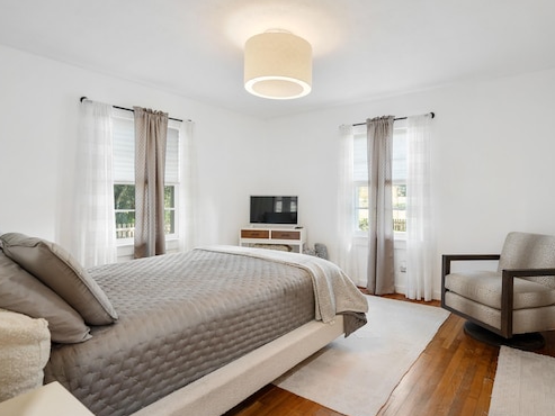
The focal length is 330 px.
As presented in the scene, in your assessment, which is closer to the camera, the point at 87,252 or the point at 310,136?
the point at 87,252

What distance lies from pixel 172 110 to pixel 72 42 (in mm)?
1414

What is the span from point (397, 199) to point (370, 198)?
37cm

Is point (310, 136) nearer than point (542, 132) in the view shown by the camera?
No

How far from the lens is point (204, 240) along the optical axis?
15.5 feet

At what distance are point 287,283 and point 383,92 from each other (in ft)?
9.52

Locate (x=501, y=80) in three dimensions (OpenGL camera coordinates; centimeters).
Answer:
(247, 141, -337)

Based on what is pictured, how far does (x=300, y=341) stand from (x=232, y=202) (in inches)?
126

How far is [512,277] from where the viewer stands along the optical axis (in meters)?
2.37

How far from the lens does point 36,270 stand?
4.88ft

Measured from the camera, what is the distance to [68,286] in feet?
4.87

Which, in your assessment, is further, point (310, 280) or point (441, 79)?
point (441, 79)

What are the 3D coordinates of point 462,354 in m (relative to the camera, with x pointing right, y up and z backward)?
(1.45, -1.15, -2.47)

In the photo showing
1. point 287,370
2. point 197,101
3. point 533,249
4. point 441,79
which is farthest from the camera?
point 197,101

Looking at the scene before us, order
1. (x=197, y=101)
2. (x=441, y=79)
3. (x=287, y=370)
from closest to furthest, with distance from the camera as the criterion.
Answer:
(x=287, y=370) < (x=441, y=79) < (x=197, y=101)

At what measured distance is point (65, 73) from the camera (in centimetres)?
346

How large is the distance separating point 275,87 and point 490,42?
1.87m

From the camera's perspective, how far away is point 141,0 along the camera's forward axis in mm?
2292

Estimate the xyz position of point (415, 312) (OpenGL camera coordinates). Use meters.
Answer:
(1.50, -1.12, -3.43)

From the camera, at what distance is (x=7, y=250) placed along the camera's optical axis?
1.60m

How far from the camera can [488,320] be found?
2.53 m

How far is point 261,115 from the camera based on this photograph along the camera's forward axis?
17.4ft

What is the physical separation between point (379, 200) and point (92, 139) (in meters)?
3.31
